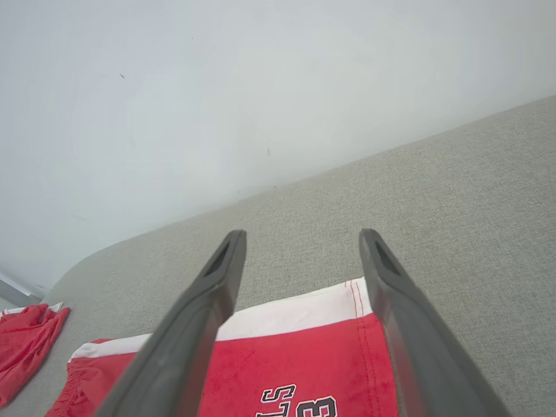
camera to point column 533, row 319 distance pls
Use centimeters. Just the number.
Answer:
16.8
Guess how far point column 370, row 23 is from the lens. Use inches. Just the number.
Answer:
17.2
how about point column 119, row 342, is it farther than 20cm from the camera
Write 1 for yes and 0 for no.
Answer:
1
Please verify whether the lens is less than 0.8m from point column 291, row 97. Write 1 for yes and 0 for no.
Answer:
1
